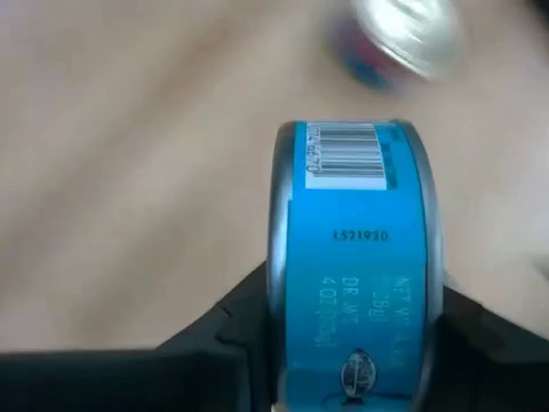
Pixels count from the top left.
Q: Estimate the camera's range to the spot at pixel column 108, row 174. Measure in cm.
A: ~20.6 centimeters
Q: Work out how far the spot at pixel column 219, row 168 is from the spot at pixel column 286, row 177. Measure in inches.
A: ~6.1 inches
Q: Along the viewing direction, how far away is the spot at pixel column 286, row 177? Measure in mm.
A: ~79 millimeters
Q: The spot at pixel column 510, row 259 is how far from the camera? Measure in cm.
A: ~31.7 centimeters
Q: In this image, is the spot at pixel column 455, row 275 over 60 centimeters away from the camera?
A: no
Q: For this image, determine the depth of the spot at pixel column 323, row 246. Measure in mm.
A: ~70 millimeters
